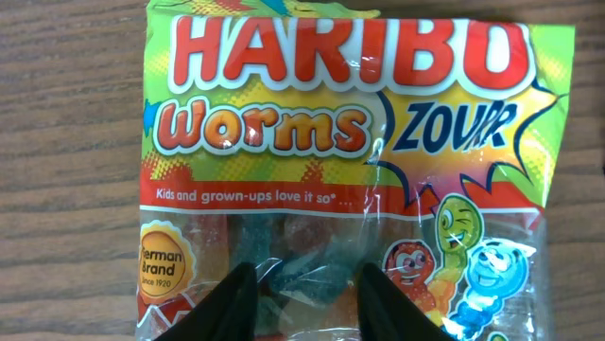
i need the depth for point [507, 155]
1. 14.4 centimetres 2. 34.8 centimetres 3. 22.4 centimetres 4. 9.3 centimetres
4
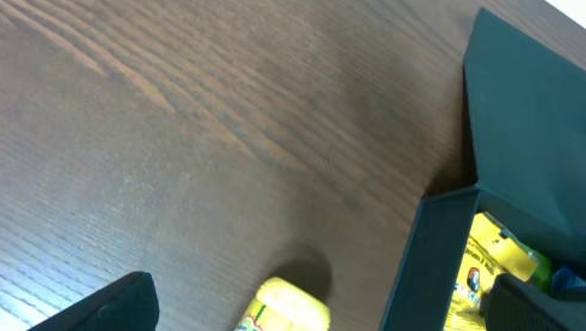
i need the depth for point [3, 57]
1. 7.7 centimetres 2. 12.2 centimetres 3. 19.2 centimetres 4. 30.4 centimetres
4
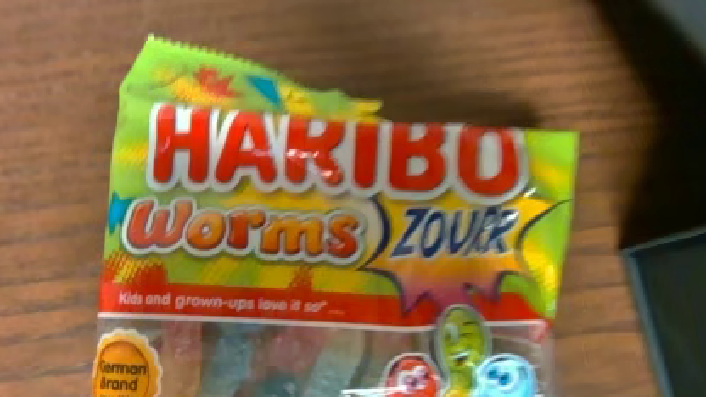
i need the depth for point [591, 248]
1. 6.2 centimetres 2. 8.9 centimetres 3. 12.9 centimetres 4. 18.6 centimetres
4
